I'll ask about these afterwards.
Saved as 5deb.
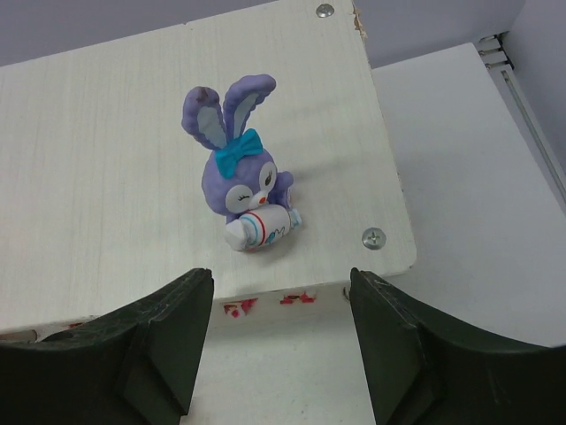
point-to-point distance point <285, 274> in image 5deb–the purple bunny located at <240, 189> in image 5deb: 58 millimeters
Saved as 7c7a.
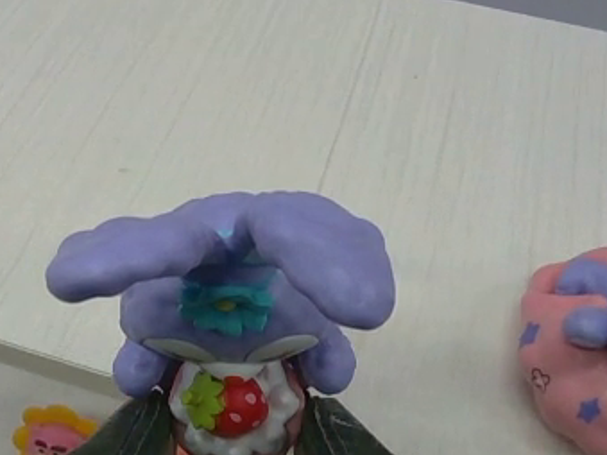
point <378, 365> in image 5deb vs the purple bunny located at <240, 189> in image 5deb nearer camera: point <378, 365> in image 5deb
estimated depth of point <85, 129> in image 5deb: 232 millimeters
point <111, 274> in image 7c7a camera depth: 95 millimeters
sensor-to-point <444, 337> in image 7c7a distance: 200 millimeters
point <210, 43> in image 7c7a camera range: 268 millimeters
